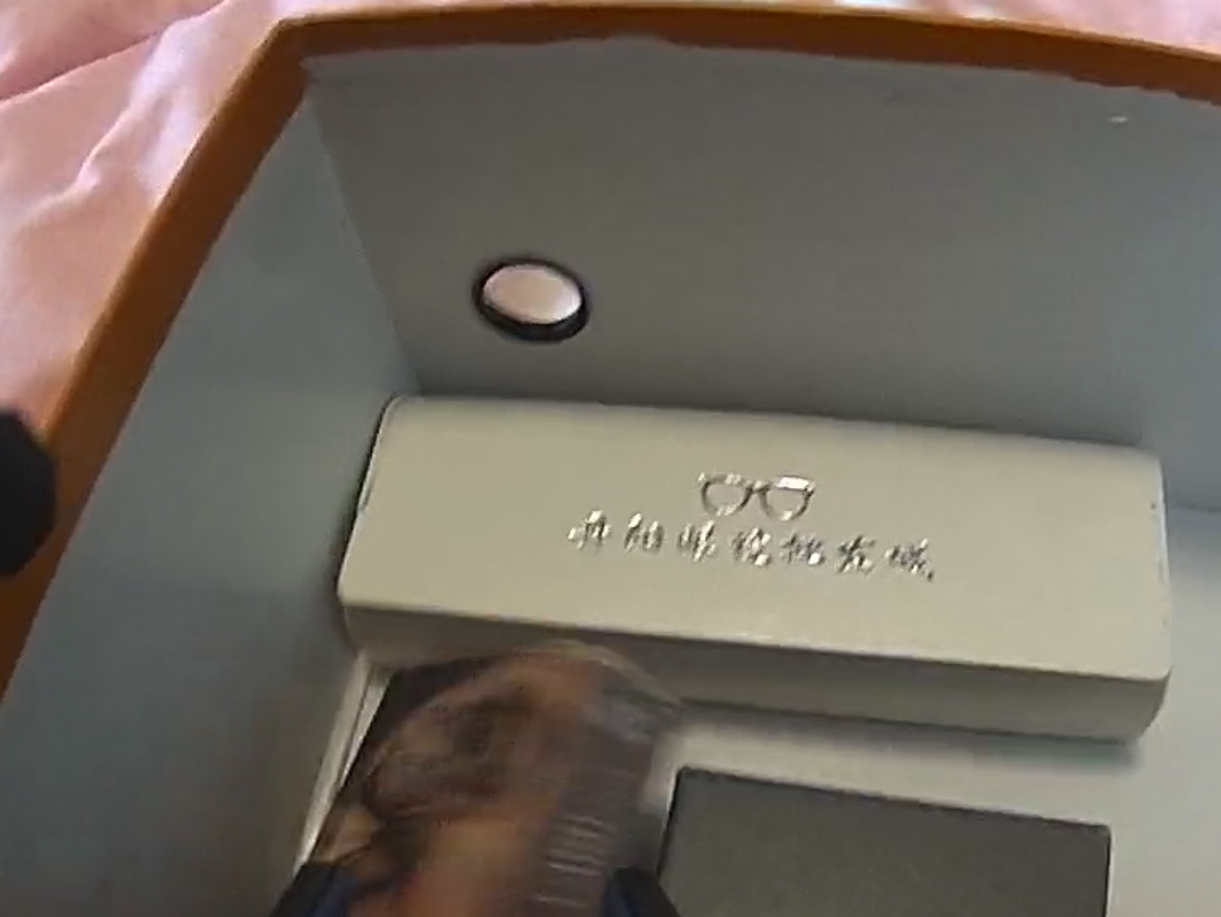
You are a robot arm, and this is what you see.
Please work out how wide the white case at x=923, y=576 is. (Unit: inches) ~2.2 in
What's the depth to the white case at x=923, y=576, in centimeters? ~20.9 cm
